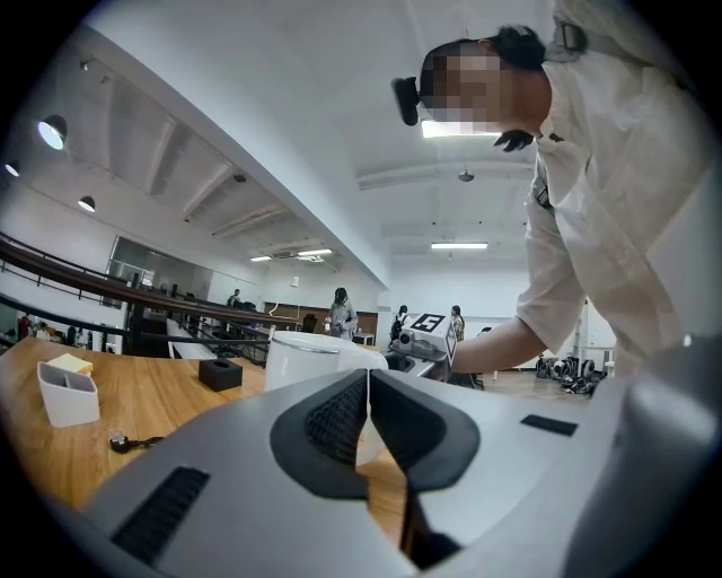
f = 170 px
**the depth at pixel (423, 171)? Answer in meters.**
Roughly 2.483 meters from the viewpoint.

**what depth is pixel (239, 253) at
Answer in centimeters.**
About 584.2 centimeters.

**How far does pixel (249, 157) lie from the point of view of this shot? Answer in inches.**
Pixel (249, 157) sits about 40.3 inches away.

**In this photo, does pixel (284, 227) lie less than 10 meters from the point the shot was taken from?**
Yes

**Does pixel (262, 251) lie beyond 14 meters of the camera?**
No

